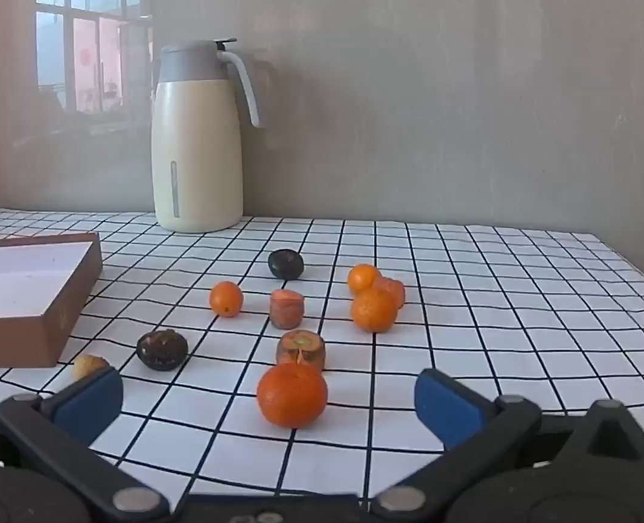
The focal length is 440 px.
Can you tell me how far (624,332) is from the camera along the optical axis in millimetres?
370

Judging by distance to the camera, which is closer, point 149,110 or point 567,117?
point 567,117

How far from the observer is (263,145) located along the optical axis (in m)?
0.679

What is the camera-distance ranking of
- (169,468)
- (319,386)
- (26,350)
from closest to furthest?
(169,468) < (319,386) < (26,350)

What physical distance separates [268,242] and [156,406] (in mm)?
338

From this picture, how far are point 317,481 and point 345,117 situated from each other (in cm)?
54.5

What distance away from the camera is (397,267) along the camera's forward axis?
20.45 inches

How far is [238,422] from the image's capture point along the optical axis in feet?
0.882

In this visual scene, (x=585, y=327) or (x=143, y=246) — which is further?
(x=143, y=246)

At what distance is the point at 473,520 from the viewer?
5.2 centimetres

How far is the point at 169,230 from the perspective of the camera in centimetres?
62.2

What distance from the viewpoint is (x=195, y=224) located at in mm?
608

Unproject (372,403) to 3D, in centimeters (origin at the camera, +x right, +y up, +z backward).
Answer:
(3.5, -9.5, -29.2)

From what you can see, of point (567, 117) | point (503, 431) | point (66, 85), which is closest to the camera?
point (503, 431)

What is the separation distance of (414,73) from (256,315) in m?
0.441

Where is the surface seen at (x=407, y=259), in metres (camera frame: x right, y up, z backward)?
(0.105, 0.003, -0.548)

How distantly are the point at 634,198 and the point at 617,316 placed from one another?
371mm

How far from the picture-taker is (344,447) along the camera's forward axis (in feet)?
0.826

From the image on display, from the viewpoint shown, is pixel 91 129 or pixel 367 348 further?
pixel 91 129

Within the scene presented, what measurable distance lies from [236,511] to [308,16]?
26.87 inches

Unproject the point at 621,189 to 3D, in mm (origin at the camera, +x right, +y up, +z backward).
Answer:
(514, 120, -636)

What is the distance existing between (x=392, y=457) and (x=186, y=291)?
0.287 meters

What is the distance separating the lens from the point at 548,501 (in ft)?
0.177
